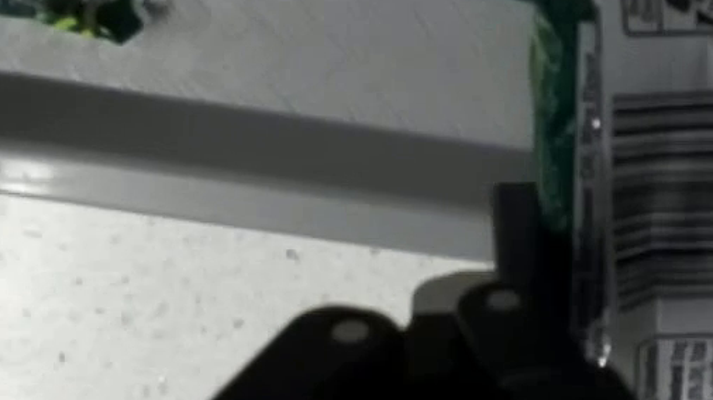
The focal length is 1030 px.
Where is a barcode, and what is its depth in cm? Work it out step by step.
Position in the image: (706, 157)
Edge pixels: (704, 91), (707, 297)
Size in pixels = √((707 − 704)² + (297 − 91)²) = 206 px
True size ≈ 3.0 cm
Distance = focal length × true size ÷ size in pixels = 1030 × 3.0 ÷ 206 = 15.0 cm
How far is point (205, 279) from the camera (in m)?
0.23
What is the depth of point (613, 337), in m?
0.15
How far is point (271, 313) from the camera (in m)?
0.24
